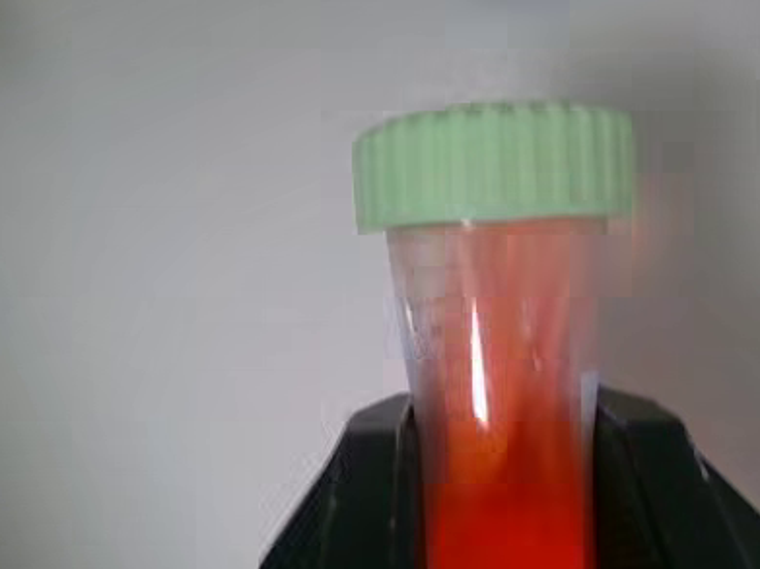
Operator: For a two-finger grasp, how wide is the green screw cap seen at x=490, y=162 (cm)?
Robot: 1.3 cm
Operator: how big is the green screw cap seen at x=490, y=162 lengthwise
(in cm)
Robot: 3.2 cm
